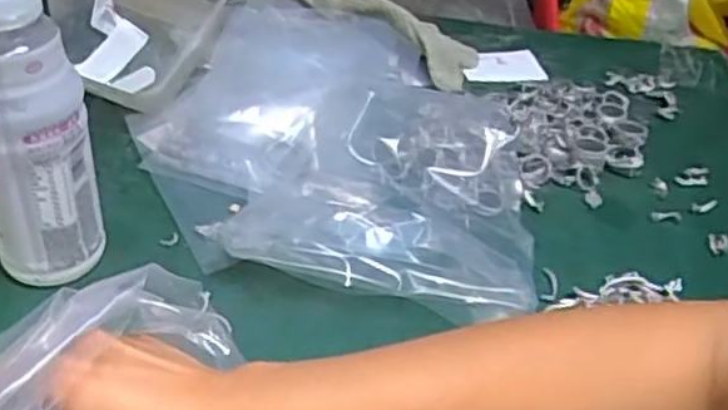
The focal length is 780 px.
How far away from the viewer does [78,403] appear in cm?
32.9

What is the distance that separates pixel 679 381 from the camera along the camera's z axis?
33.4 cm

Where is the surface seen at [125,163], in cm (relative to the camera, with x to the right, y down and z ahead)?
(-18.3, -3.2, 58.7)

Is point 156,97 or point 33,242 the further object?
point 156,97

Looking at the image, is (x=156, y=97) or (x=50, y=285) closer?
(x=50, y=285)

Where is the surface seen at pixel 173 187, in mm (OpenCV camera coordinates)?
(-141, -13, 570)

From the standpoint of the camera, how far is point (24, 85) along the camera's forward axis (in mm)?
399

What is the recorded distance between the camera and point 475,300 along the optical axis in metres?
0.505

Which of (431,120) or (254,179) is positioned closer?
(254,179)

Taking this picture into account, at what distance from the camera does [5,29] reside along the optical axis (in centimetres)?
38.7

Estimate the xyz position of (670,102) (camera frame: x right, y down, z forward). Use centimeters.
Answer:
(26.7, -9.0, 70.6)

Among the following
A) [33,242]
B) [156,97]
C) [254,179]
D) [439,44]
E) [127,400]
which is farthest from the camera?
[439,44]

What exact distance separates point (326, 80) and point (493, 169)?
0.149 metres

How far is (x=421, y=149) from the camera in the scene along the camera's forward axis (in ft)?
1.982

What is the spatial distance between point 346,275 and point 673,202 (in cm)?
26.0

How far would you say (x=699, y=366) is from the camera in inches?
13.03

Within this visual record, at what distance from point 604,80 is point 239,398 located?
0.508 m

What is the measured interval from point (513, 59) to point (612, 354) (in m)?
0.467

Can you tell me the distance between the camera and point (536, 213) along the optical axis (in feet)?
1.907

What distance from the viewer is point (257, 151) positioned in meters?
0.580

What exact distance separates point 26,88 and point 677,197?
0.462m

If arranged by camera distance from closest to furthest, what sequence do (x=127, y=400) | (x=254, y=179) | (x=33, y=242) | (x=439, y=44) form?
(x=127, y=400) → (x=33, y=242) → (x=254, y=179) → (x=439, y=44)

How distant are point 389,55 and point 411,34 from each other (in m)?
0.038
